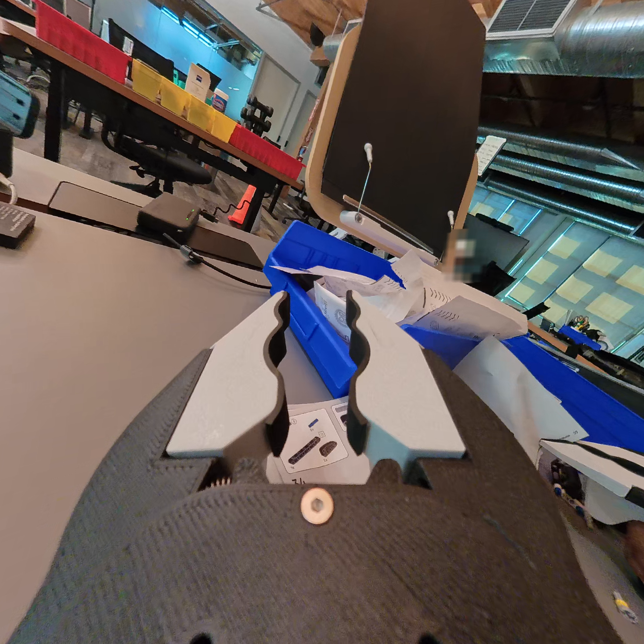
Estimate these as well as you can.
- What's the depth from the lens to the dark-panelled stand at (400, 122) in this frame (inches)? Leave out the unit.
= 15
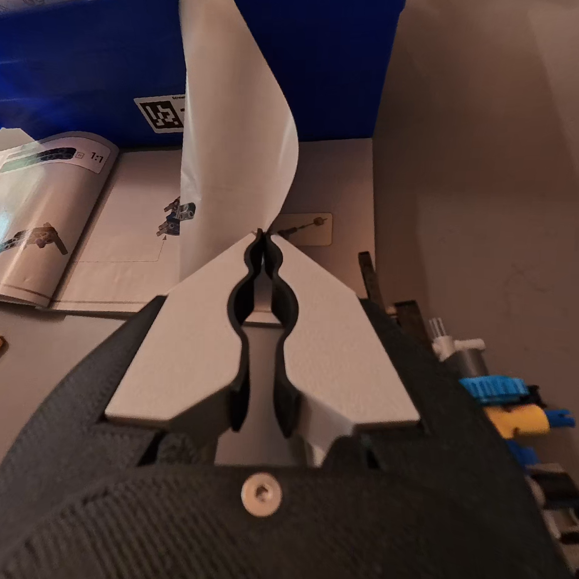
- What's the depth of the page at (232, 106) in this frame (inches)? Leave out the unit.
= 5
